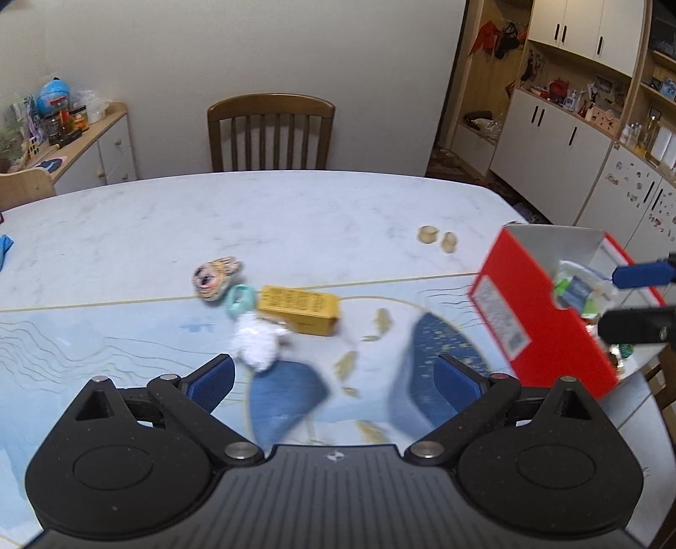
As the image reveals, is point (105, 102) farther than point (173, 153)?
No

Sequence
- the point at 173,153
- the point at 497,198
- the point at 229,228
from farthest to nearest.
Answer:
the point at 173,153, the point at 497,198, the point at 229,228

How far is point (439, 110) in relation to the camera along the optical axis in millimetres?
1205

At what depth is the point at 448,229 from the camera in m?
0.492

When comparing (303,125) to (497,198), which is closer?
(497,198)

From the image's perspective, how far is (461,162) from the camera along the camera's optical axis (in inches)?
108.41

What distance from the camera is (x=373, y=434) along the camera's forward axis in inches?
9.65

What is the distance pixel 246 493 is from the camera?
0.047 metres

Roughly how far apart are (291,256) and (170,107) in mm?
971

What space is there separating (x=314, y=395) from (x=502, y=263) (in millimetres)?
240

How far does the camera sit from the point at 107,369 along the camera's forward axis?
0.245 meters

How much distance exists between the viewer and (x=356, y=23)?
34.25 inches

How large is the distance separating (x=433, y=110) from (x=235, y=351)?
4.405 ft

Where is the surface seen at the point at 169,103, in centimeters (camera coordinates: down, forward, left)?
(-65.1, 90.5, 60.4)

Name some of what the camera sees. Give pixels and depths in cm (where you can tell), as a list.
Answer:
- red-and-white cardboard box (536,321): 26.9 cm
- patterned round pouch (215,275): 31.6 cm
- wooden chair (271,105): 97.1 cm
- marble table (295,211): 47.2 cm
- teal ring (241,299)
- white fluffy ball (257,343): 27.2 cm

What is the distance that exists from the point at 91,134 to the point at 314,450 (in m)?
1.039

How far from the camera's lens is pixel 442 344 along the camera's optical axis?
32.3 cm

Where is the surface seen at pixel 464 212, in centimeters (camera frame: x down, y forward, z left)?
(-12.9, 54.6, -24.3)
